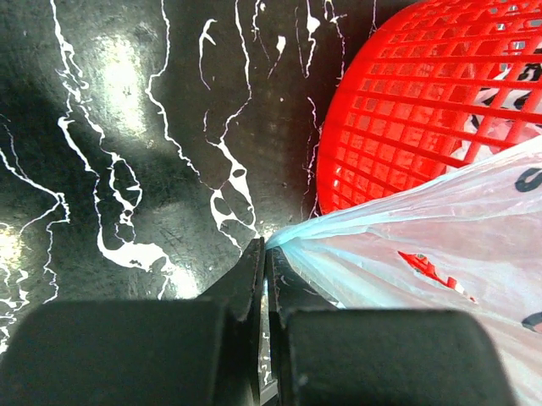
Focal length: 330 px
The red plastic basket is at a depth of 0.138 m.
